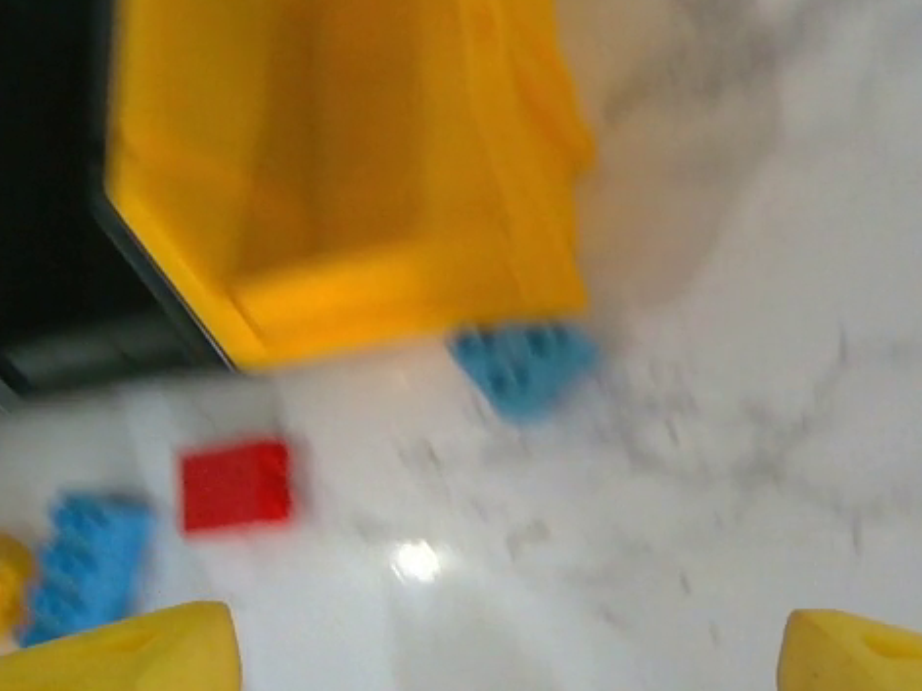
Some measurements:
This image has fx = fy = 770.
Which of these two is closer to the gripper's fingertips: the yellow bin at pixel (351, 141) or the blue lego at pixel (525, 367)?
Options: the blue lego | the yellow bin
the blue lego
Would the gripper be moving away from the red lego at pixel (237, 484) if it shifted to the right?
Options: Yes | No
Yes
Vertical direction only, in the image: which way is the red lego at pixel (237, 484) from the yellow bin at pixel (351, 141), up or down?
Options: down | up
down
